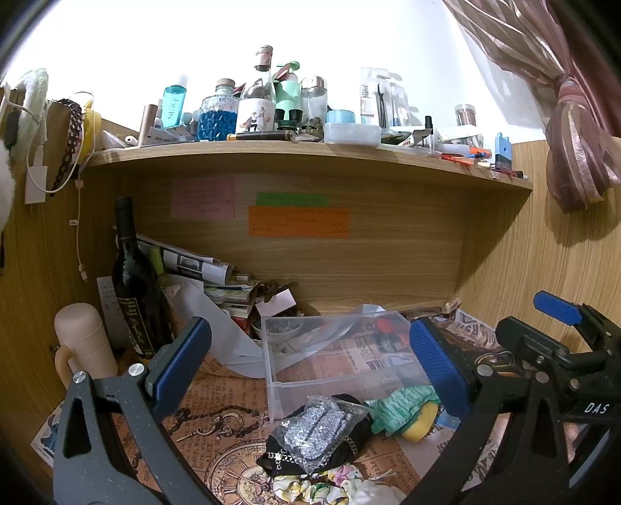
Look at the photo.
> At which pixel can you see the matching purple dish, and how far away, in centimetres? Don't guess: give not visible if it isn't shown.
not visible
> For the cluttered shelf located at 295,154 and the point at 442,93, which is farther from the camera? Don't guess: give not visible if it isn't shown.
The farther one is the point at 442,93.
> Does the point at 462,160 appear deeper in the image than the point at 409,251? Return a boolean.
false
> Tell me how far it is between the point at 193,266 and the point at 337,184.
Close to 31.4 cm.
